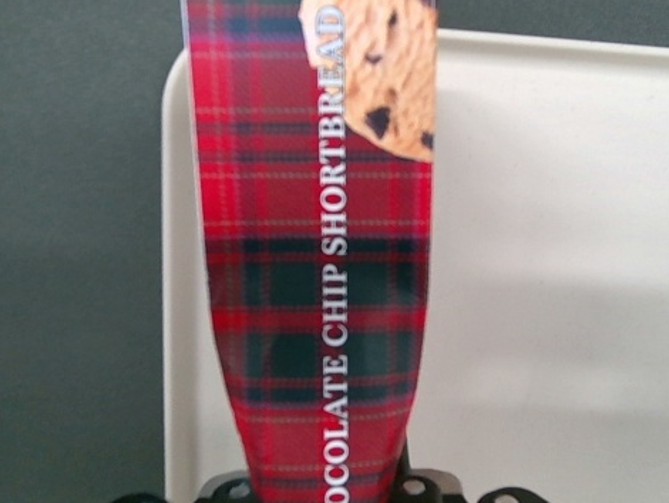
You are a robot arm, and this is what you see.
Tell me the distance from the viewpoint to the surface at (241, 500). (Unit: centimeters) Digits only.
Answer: 11.4
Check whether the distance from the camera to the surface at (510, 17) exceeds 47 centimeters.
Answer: No
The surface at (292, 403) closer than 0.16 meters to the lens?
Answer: Yes
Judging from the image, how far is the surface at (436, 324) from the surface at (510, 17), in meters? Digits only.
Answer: 0.124
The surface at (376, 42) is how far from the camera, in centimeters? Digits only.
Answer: 8.4
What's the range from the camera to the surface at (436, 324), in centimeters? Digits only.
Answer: 22.7
